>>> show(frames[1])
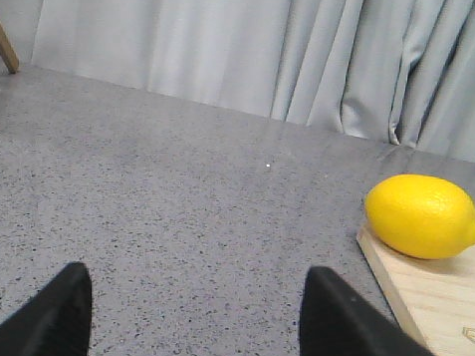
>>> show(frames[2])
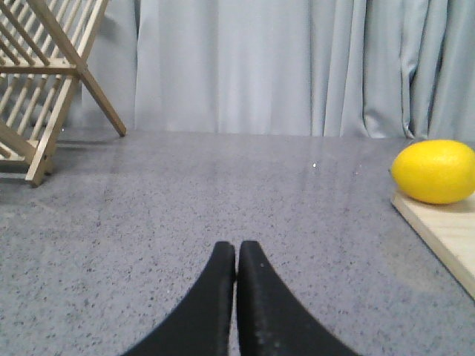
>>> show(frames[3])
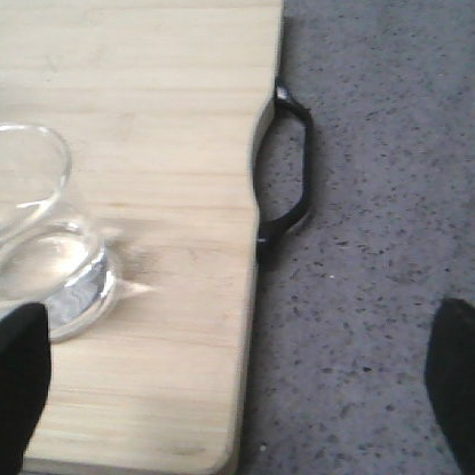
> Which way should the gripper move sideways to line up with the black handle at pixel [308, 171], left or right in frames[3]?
right
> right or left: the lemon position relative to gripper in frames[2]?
right
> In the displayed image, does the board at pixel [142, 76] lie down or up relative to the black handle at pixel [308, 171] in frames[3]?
up
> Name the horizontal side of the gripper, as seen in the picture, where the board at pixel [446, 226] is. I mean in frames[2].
right
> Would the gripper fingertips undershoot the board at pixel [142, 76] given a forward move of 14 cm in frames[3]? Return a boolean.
true
